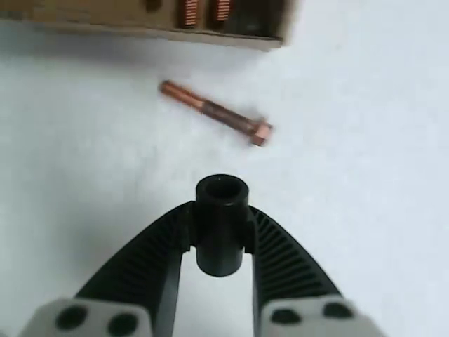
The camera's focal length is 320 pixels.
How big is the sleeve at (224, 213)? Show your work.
Actual size ≈ 4.3 cm
Endpoints: (224, 174), (224, 276)
Size in pixels = 276 − 174 = 102 px
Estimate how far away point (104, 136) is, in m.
0.21
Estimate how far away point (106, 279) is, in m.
0.09
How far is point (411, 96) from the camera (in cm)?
18.7
